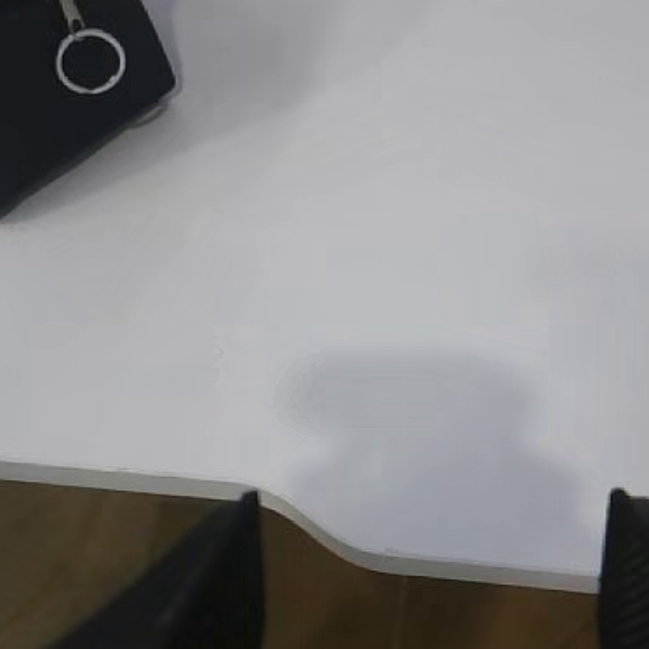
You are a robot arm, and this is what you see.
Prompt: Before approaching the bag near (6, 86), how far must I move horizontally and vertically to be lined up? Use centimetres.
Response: Jog 18.0 cm to the left and 3.3 cm up.

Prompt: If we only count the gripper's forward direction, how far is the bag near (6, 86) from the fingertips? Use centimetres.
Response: Close to 30.0 cm.

